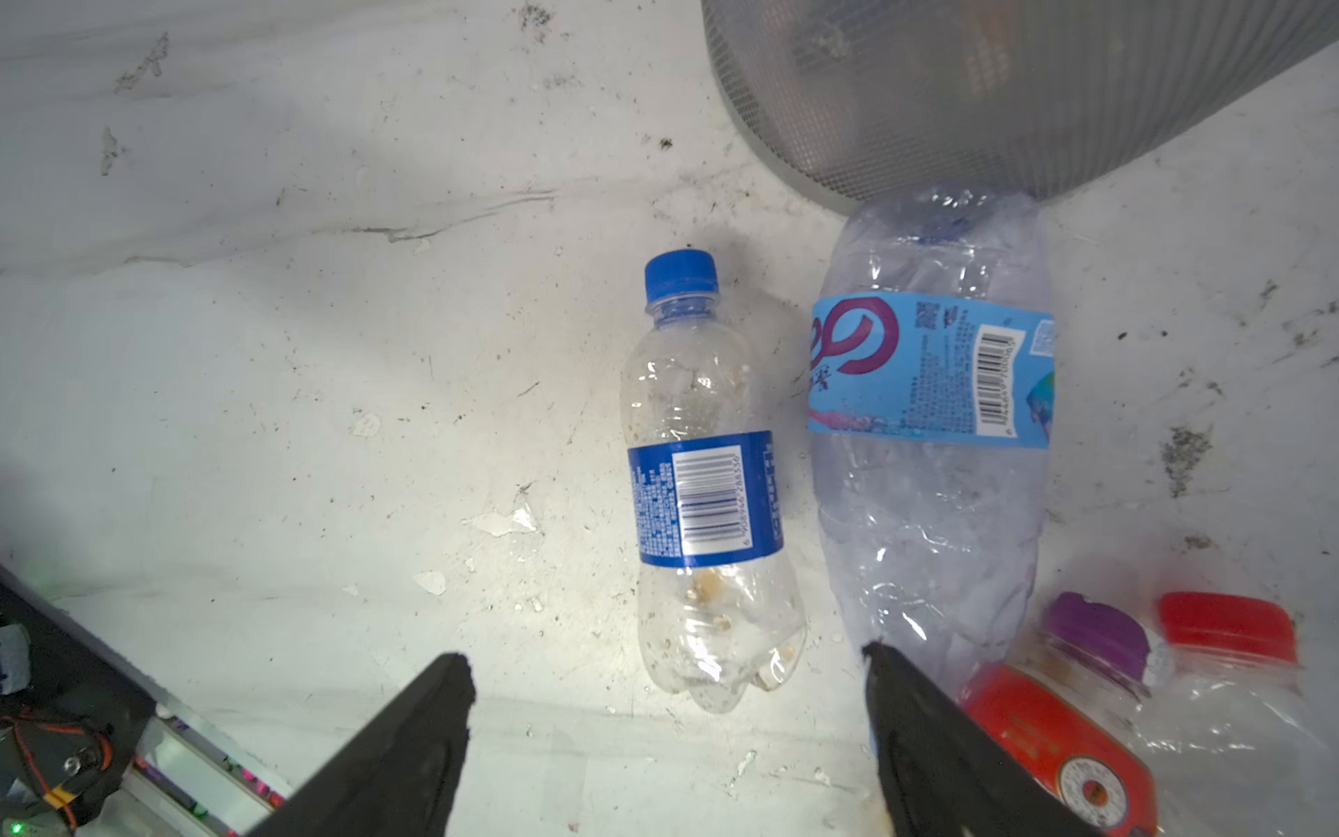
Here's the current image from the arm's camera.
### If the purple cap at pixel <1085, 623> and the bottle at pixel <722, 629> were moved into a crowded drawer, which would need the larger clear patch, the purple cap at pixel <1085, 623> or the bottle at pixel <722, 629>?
The bottle.

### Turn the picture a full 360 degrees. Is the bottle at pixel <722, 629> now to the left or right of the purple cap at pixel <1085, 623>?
Left.

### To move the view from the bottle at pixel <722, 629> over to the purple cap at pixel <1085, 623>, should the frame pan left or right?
Right.

